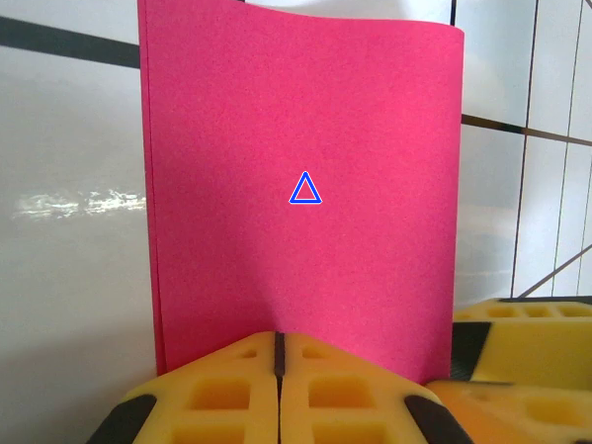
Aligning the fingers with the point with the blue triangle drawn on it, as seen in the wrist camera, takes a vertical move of 0.035 m up.
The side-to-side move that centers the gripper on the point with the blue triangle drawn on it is 0.006 m right.
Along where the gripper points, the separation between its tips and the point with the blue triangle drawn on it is 0.019 m.
